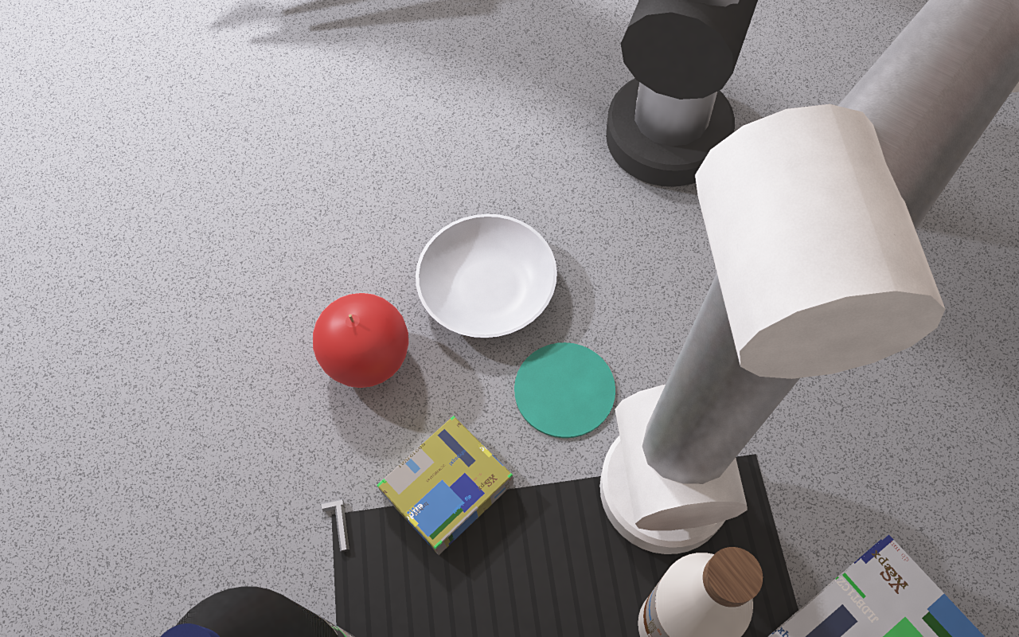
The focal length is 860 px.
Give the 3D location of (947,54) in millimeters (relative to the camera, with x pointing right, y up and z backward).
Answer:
(206, 124, -404)

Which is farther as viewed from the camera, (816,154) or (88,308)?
(88,308)

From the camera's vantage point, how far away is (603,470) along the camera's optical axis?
2.316 ft

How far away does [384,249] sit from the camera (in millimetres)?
845

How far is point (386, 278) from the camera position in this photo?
831mm

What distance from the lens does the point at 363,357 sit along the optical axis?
722 mm

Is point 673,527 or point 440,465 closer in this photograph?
point 673,527

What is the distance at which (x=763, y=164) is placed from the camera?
355 mm

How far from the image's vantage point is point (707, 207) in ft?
1.254

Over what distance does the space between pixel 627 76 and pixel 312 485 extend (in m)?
0.538

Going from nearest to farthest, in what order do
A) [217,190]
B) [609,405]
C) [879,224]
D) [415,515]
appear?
1. [879,224]
2. [415,515]
3. [609,405]
4. [217,190]

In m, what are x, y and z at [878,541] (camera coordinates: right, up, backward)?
(0.302, -0.183, -0.704)

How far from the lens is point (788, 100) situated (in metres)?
0.910

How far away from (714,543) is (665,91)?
39.0 centimetres

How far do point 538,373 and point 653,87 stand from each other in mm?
274

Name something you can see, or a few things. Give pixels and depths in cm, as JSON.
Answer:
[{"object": "coaster", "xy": [564, 390], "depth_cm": 76.9}, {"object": "hex key", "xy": [340, 521], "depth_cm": 72.0}]

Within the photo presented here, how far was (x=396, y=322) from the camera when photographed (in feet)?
2.433

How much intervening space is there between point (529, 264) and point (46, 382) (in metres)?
0.460
